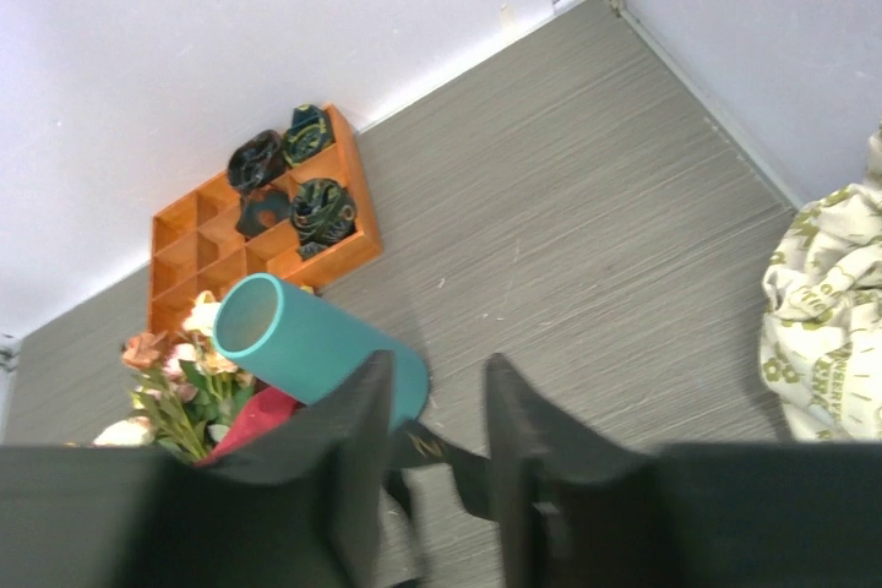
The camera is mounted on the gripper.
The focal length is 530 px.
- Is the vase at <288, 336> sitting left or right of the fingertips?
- left
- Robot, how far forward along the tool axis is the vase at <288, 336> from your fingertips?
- 0.147 m
